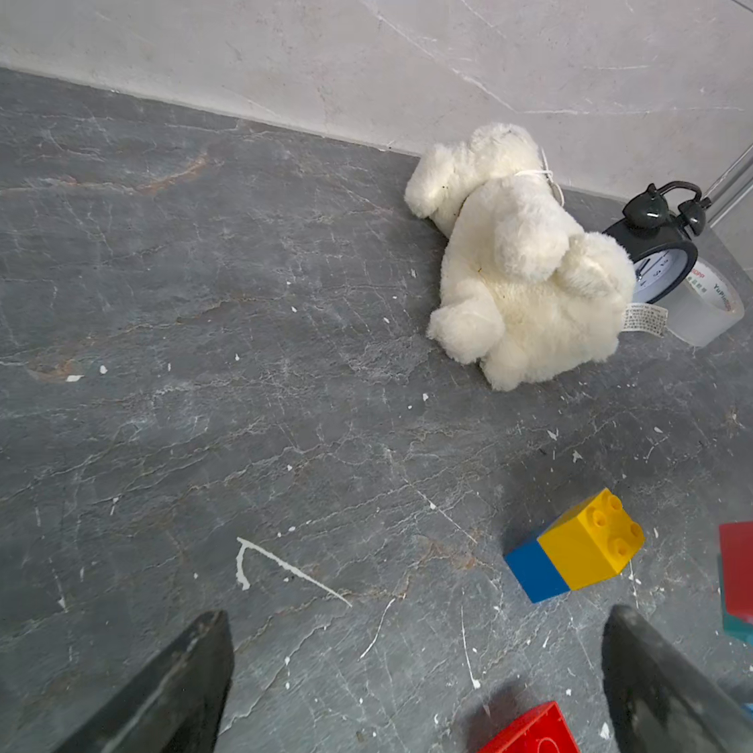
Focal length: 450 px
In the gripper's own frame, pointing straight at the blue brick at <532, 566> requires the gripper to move down.
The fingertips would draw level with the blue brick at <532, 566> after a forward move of 5 in.
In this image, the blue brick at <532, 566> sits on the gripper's right.
